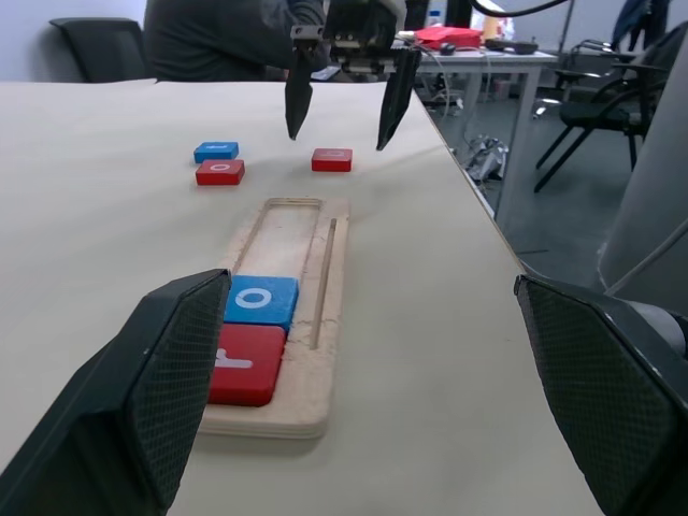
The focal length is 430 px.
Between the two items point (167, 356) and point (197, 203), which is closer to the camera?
point (167, 356)

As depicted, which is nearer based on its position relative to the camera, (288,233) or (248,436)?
(248,436)

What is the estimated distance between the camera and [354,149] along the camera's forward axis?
0.388 meters

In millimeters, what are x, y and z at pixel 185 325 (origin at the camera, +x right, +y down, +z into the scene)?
(-27, 11, 74)

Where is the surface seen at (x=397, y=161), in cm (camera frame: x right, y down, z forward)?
(4.7, -8.7, 36.2)

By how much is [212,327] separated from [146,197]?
24.4 cm

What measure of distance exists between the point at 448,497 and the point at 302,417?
4.8 cm

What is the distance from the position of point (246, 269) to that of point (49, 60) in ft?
3.165

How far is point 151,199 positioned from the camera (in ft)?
0.967

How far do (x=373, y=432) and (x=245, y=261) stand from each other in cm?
11.6

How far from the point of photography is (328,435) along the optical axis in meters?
0.139

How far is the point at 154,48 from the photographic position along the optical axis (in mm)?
928

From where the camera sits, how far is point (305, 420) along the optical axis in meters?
0.132

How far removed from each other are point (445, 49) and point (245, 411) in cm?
110.5

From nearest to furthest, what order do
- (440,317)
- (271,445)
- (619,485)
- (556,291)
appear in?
(619,485), (556,291), (271,445), (440,317)

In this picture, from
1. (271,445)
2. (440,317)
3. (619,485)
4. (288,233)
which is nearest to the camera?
(619,485)

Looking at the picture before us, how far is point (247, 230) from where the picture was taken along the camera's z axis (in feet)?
0.815

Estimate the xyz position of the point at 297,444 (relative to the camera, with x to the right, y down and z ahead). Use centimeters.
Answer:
(-1.4, 5.8, 13.6)

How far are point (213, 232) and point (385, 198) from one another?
12.0cm

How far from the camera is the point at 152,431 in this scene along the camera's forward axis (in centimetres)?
6.3

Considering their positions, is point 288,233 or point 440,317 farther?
point 288,233

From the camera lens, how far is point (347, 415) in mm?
146

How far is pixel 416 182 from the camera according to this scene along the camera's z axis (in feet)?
1.066
